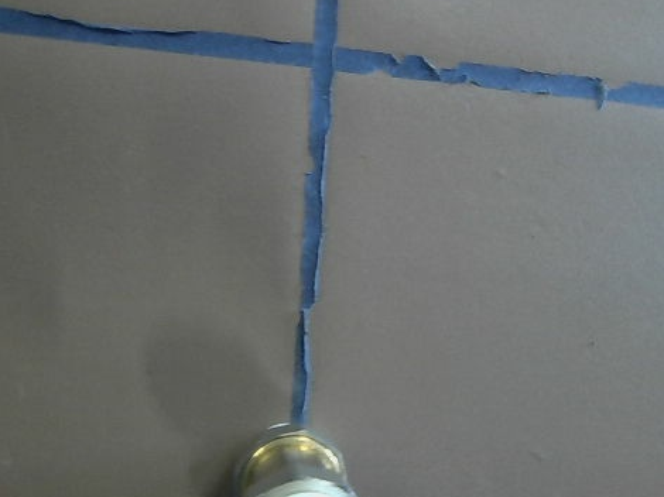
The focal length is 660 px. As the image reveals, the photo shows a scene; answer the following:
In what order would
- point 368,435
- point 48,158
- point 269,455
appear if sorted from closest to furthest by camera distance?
point 269,455
point 48,158
point 368,435

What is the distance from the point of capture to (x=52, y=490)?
0.260m

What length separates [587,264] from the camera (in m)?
0.296

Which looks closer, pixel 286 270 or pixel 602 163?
pixel 286 270

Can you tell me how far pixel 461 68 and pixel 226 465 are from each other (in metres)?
0.195

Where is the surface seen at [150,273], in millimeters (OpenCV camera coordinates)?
(-73, 10, 265)

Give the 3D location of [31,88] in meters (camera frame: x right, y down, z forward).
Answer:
(-0.117, -0.062, 0.258)

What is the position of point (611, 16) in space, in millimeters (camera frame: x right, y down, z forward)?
(125, -104, 296)

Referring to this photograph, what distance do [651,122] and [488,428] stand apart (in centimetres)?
15.8

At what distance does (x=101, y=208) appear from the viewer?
0.262m

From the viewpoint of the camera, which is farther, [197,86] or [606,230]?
[606,230]

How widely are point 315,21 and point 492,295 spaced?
0.139 m

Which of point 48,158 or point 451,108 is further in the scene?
point 451,108

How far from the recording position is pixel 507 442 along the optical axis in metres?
0.290

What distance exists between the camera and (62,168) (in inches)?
10.23

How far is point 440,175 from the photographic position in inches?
11.19

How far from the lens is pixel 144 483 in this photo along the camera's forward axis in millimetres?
265

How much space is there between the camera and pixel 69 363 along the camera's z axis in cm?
26.1

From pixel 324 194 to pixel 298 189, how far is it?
1.1cm

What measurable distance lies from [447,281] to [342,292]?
0.046m

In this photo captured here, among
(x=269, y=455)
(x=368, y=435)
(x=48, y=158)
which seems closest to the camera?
(x=269, y=455)

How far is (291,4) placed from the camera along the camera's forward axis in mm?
273
